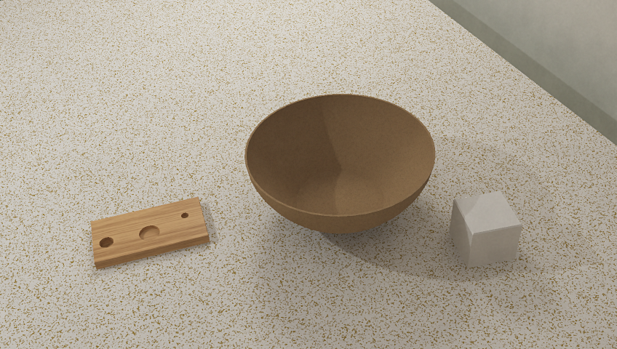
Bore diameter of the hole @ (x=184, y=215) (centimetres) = 0.7
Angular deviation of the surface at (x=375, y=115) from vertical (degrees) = 22
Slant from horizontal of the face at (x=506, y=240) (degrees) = 90
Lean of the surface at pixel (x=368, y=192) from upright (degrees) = 90
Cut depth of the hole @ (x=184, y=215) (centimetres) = 0.4
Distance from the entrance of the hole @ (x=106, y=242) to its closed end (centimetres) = 0.7
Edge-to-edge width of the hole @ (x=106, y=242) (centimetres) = 1.2
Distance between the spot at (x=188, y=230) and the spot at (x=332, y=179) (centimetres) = 13.6
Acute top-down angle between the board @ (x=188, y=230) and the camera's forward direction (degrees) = 76
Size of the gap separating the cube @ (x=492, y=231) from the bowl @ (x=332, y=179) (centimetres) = 2.6
